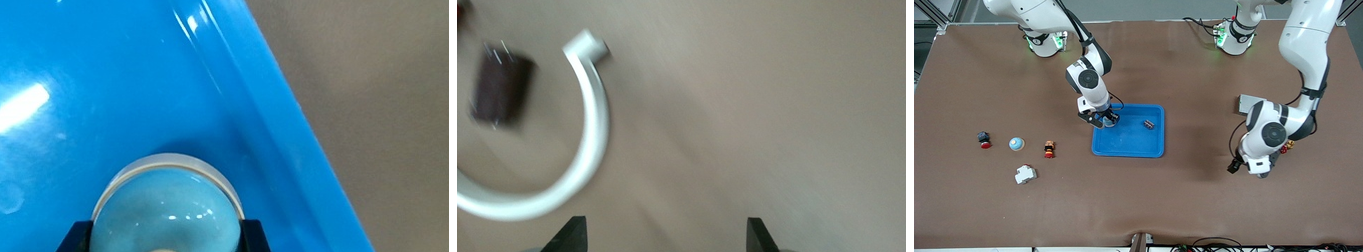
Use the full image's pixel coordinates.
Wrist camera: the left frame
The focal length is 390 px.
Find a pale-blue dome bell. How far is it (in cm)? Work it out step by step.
Location: (165, 240)
Edges: (91, 240), (239, 243)
Apparent size = sqrt((239 - 91)^2 + (243 - 240)^2) = 148 px
True size ≈ 5.3 cm
Depth = focal length * true size / apparent size = 390 * 5.3 / 148 = 14.0 cm
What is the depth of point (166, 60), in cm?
17.2
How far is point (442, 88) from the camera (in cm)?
17.1
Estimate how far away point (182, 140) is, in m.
0.176
